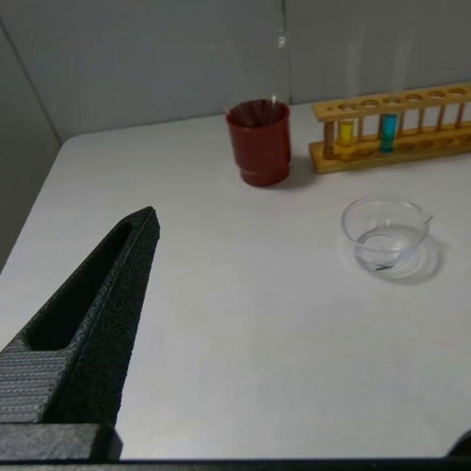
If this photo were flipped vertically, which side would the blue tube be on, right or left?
Right.

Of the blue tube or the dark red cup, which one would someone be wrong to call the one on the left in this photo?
The blue tube.

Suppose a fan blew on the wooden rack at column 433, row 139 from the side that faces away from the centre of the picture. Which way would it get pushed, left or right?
Left.

